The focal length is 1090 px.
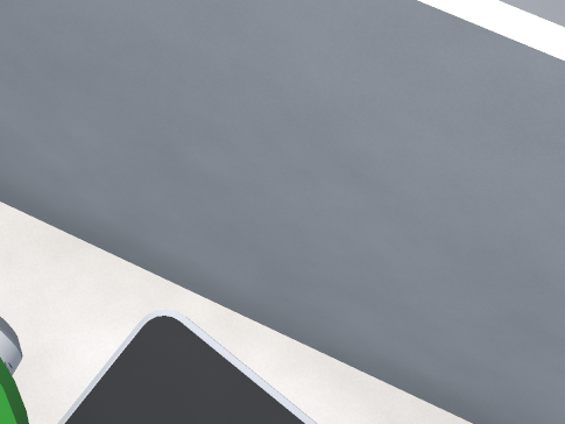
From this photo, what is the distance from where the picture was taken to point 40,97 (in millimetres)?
342

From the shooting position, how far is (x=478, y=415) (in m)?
0.403

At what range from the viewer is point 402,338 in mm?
375

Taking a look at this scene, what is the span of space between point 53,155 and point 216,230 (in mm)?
63

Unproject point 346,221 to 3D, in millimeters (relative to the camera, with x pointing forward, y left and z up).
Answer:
(322, -19, -3)

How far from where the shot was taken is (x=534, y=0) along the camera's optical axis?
50.7cm

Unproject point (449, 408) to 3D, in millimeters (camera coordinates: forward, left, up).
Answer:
(410, -62, -73)

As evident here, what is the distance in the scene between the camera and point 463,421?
1.353 ft

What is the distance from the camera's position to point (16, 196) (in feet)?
1.391

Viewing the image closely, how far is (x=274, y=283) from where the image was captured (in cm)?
38.4

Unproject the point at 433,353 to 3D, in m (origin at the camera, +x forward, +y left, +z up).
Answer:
(0.374, -0.052, -0.048)

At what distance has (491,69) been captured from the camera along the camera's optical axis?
9.25 inches

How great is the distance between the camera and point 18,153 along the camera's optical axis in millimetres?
388
